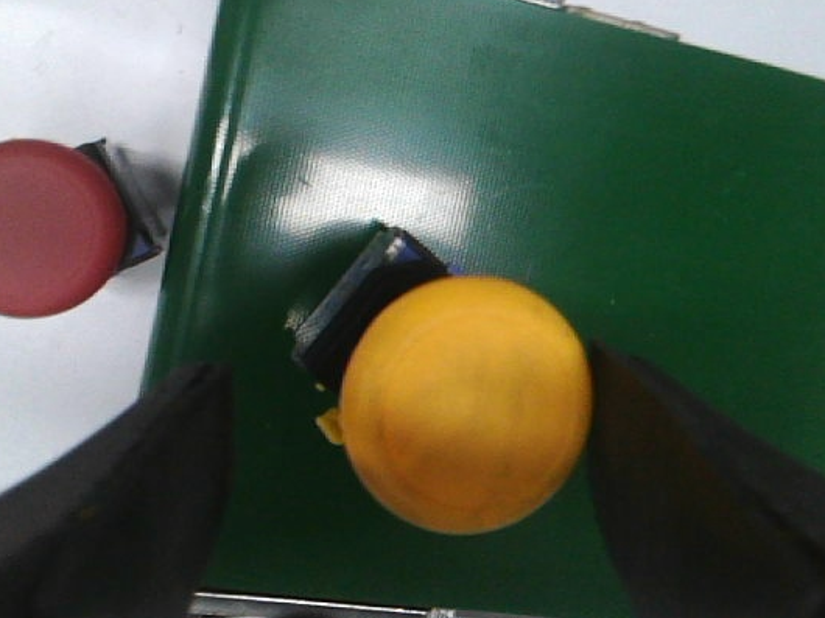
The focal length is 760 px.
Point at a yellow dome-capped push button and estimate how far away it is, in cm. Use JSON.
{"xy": [464, 402], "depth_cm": 12.1}
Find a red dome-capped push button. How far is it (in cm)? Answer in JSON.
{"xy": [27, 224], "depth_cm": 16.2}
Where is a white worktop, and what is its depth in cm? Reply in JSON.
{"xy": [50, 67], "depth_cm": 23.0}
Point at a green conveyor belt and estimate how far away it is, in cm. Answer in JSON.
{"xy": [656, 206], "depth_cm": 19.5}
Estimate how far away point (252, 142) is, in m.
0.175
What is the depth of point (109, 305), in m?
0.237
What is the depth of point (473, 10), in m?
0.183
